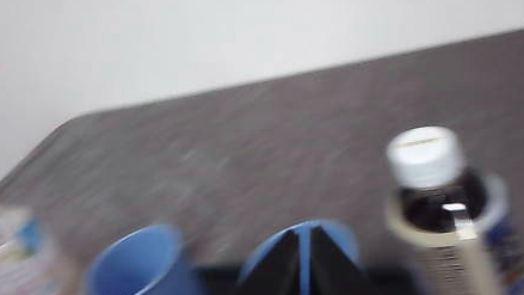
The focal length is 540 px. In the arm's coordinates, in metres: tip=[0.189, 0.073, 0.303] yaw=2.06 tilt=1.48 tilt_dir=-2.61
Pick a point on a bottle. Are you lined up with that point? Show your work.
Bottle: pixel (10, 259)
Going straight down, the gripper lands: below the picture
Gap right in the picture ≈ -0.296 m
Gap up in the picture ≈ 0.236 m
Picture right, in the arm's axes = (cos(yaw), sin(yaw)) = (cos(2.06), sin(2.06)) = (-0.470, 0.883)
Picture up, in the arm's axes = (-sin(yaw), cos(yaw)) = (-0.883, -0.470)
Move = gap right * picture right + gap up * picture up = -0.296 * (-0.470, 0.883) + 0.236 * (-0.883, -0.470) = (-0.069, -0.372) m
Goal = tip + move = (0.189, 0.073) + (-0.069, -0.372) = (0.120, -0.299) m
Distance to move = sqrt((-0.069)^2 + (-0.372)^2) = 0.378 m
Lined up (within 0.02 m)? 0.378 >= 0.02, so no
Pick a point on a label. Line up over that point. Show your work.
Label: pixel (476, 286)
Going straight down, the gripper lands: below the picture
Gap right in the picture ≈ 0.035 m
Gap up in the picture ≈ 0.117 m
Picture right, in the arm's axes = (cos(yaw), sin(yaw)) = (cos(2.06), sin(2.06)) = (-0.470, 0.883)
Picture up, in the arm's axes = (-sin(yaw), cos(yaw)) = (-0.883, -0.470)
Move = gap right * picture right + gap up * picture up = 0.035 * (-0.470, 0.883) + 0.117 * (-0.883, -0.470) = (-0.120, -0.024) m
Goal = tip + move = (0.189, 0.073) + (-0.120, -0.024) = (0.069, 0.049) m
Distance to move = sqrt((-0.120)^2 + (-0.024)^2) = 0.122 m
Lined up to begin with (within 0.02 m)? 0.122 >= 0.02, so no
